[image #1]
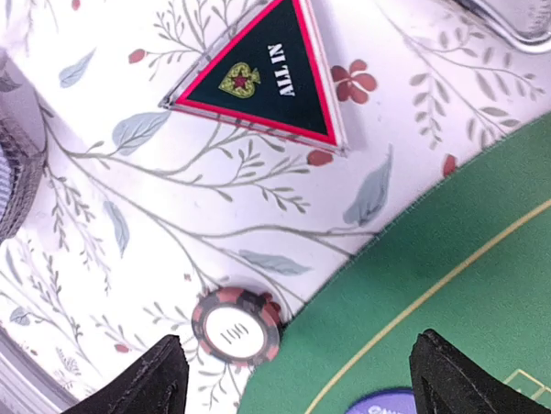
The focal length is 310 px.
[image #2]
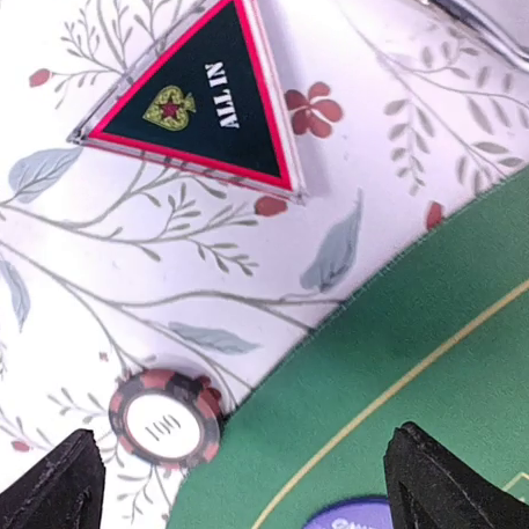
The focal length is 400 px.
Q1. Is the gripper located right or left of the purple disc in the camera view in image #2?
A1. left

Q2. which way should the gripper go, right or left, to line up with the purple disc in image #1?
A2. right

